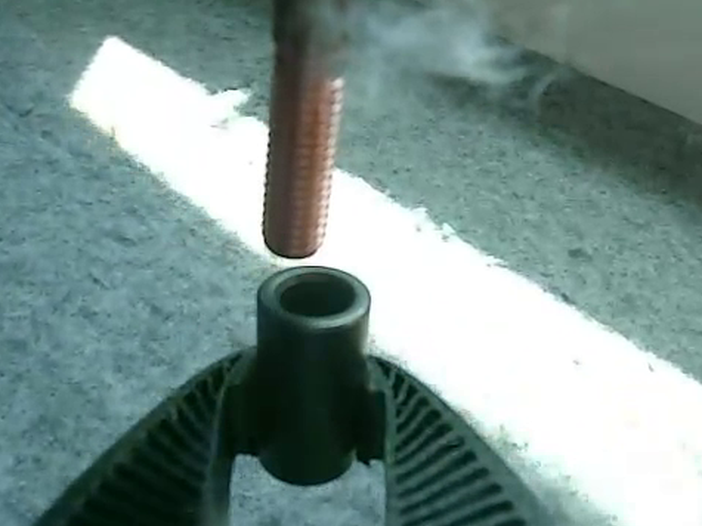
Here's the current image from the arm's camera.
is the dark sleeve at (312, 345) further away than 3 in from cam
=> Yes.
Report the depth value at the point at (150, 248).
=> Approx. 27.2 cm.
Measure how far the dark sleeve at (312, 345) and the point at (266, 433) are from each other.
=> Approx. 2.2 cm.
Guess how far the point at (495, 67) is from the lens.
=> Approx. 42.9 cm.
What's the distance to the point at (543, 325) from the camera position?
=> Approx. 27.2 cm.
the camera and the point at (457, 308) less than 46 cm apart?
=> Yes.
